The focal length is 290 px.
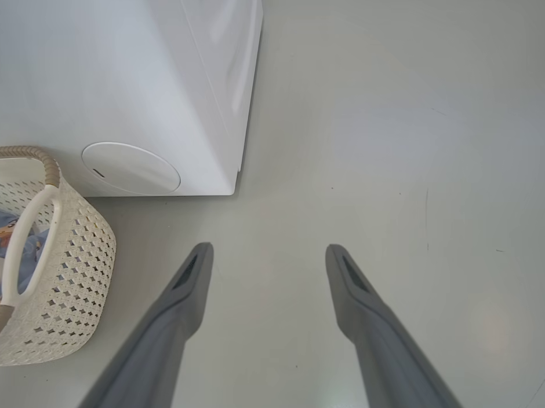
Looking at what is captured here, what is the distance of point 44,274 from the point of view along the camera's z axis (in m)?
0.231

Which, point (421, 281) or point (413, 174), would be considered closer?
point (421, 281)

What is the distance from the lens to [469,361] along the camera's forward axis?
10.26 inches

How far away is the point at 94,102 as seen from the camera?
21.9cm

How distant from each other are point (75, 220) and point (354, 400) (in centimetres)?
31.0

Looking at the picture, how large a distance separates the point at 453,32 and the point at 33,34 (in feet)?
1.873

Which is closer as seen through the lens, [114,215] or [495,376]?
[495,376]

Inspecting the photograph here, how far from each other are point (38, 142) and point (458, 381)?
1.482 ft

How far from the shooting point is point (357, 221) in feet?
1.106

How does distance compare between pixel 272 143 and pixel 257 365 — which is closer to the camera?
pixel 257 365

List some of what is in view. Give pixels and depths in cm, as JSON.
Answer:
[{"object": "basket", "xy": [81, 252], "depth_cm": 27.5}, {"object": "round cover", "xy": [129, 167], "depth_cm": 30.3}]

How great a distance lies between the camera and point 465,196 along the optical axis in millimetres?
335

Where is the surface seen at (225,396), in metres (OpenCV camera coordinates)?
(-0.044, 0.182, 0.269)

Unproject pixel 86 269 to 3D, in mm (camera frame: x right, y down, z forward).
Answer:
(-188, 67, 280)

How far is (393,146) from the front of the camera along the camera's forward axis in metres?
0.382

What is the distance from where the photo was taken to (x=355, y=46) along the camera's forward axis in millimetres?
491

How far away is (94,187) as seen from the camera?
1.153ft

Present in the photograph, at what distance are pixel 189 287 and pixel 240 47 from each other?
1.206 feet
